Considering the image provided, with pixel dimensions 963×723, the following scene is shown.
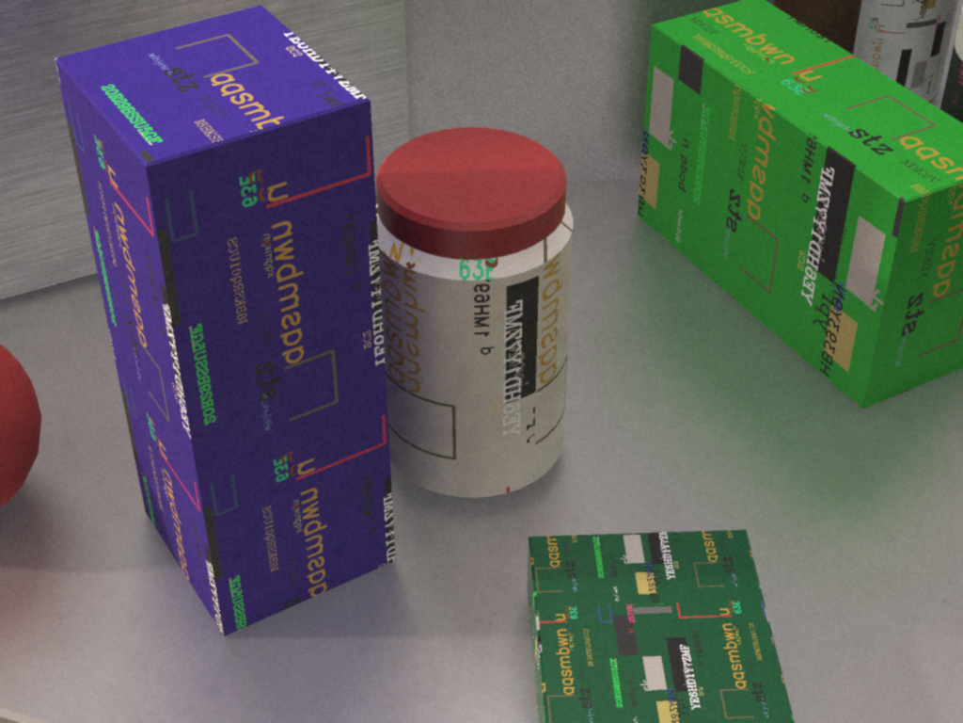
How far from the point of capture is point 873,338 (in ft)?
1.95

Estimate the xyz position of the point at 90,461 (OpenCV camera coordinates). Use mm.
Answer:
(-155, 40, 593)

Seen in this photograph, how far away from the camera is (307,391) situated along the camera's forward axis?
47.9cm

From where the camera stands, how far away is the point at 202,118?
16.58 inches

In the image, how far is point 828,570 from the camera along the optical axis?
1.794ft

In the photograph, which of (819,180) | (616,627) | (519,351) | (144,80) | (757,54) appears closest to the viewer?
(144,80)

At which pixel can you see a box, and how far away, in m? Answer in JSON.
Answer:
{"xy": [241, 302], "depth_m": 0.445}

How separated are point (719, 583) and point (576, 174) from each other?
303 mm

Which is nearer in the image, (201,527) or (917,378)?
(201,527)

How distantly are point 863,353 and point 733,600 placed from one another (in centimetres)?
15.1

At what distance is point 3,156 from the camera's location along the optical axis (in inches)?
24.96

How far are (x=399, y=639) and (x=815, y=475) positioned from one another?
180 millimetres

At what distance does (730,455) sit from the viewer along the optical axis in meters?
0.60

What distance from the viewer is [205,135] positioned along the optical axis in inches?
16.30

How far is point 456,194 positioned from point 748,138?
17.2 cm

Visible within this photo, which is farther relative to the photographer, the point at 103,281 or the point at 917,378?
the point at 917,378

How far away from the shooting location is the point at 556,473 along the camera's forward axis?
1.927ft

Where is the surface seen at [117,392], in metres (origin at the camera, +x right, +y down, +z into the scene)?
(-0.153, 0.013, 0.627)
